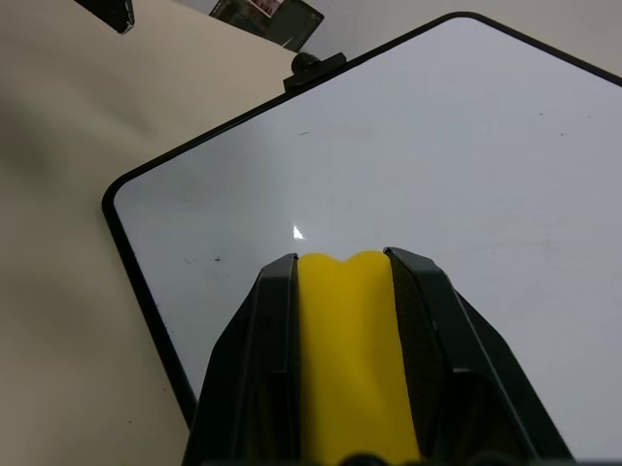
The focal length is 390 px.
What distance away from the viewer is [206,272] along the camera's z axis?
12.9 cm

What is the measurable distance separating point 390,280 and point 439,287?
2.0cm

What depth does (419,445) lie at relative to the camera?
7.2 centimetres

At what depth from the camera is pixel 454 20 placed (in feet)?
0.561

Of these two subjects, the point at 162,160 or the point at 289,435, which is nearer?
the point at 289,435

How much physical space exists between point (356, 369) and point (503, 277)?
0.057 m

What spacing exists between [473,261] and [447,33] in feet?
0.369

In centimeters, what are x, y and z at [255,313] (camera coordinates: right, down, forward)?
(-1.0, 1.5, 7.2)

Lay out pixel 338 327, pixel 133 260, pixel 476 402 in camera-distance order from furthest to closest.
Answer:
pixel 133 260 > pixel 338 327 > pixel 476 402

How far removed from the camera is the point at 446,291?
7.6cm

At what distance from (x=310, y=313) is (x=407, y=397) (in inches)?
1.08

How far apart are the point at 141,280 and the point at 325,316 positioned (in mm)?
75

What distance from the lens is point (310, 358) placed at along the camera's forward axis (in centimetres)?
8.3

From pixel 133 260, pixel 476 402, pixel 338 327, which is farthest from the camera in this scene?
pixel 133 260

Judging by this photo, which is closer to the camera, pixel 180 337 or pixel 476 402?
pixel 476 402

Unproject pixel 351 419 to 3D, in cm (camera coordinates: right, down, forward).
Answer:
(0.9, 3.7, 7.6)

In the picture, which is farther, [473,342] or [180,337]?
[180,337]

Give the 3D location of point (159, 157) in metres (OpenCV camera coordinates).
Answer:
(-0.062, -0.032, 0.161)

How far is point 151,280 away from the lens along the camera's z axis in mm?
132

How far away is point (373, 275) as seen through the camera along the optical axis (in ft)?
0.318

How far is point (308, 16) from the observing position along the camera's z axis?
0.694 meters

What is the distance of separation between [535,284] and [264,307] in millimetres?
80

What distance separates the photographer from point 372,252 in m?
0.103
